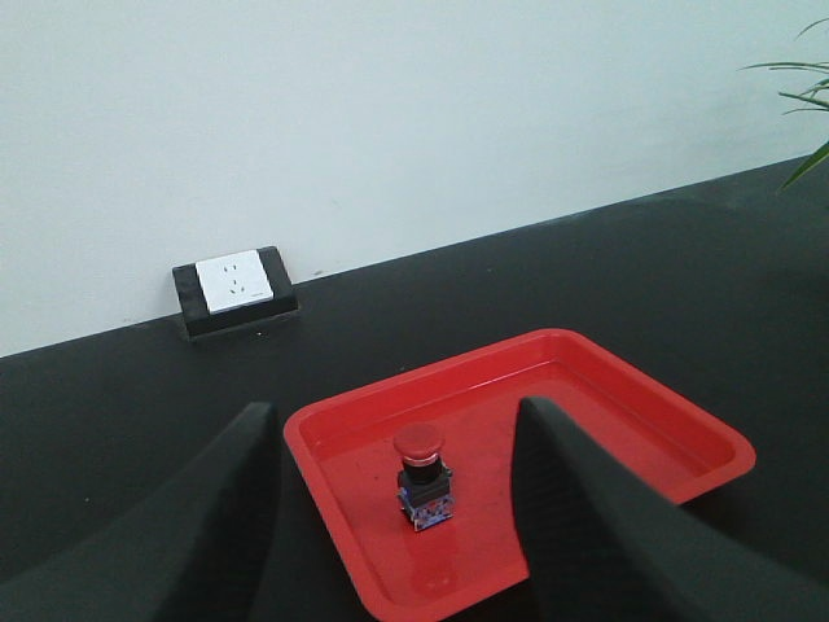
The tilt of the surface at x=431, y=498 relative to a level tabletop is 88°.
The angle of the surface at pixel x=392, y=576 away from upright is 87°.
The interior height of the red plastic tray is 3 cm.
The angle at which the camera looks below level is 27°.
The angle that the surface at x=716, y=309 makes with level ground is 0°.
